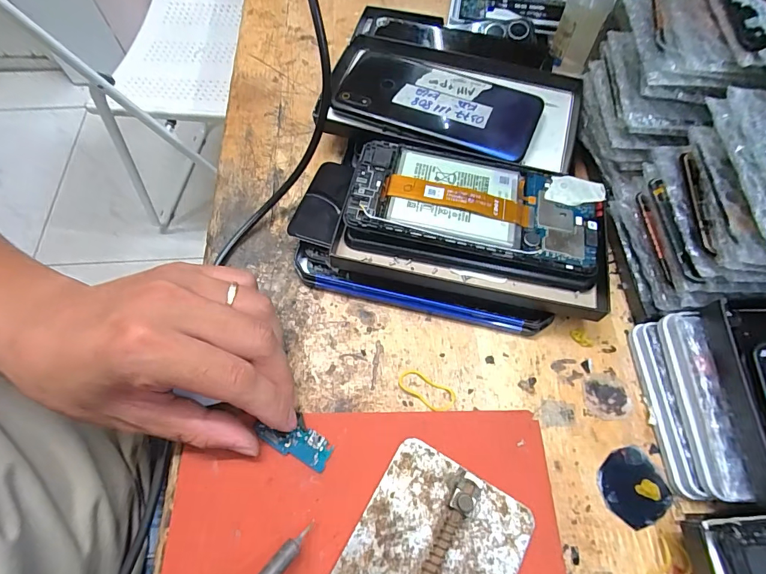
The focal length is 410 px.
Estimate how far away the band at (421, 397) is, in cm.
25.3
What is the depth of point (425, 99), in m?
0.312
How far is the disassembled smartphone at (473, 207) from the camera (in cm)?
26.4
